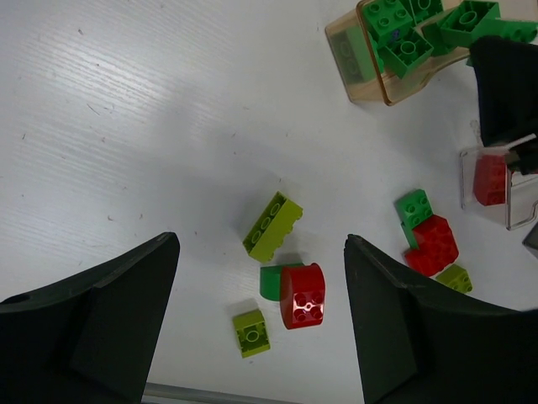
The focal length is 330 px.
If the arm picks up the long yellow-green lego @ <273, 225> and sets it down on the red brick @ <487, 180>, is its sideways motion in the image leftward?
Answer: No.
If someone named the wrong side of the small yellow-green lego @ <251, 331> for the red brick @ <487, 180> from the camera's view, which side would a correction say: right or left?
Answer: Right.
